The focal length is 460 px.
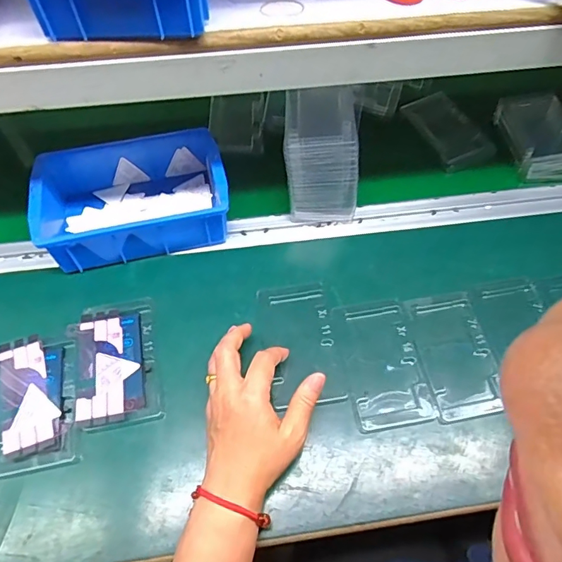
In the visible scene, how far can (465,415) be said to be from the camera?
43.0 cm

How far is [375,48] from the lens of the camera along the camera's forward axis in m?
0.386

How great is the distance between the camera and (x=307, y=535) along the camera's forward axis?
386 millimetres

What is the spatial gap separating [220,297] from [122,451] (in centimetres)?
17.6

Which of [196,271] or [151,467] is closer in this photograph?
[151,467]

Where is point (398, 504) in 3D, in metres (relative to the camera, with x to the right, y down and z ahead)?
(0.102, 0.195, 0.399)

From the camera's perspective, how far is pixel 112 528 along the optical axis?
386mm

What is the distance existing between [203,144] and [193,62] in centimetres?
16.8

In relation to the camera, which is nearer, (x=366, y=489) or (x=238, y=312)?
(x=366, y=489)

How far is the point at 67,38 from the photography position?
346mm

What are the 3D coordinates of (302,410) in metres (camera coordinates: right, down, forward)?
(0.018, 0.109, 0.385)

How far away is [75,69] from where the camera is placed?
0.366 meters

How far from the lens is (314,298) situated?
489 mm

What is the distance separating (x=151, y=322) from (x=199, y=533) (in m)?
0.208

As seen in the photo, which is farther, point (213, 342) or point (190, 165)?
point (190, 165)

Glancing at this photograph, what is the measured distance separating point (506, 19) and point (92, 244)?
0.433m

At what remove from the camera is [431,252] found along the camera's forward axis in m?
0.524

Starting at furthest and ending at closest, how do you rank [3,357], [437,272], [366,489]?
[437,272], [3,357], [366,489]

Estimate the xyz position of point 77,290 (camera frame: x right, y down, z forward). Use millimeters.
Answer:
(-229, 10, 515)

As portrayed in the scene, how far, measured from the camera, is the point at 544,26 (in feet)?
1.287

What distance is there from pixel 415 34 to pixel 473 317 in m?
0.277

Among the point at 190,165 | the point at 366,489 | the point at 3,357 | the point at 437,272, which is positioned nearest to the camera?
the point at 366,489

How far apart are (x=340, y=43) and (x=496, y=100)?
365 millimetres
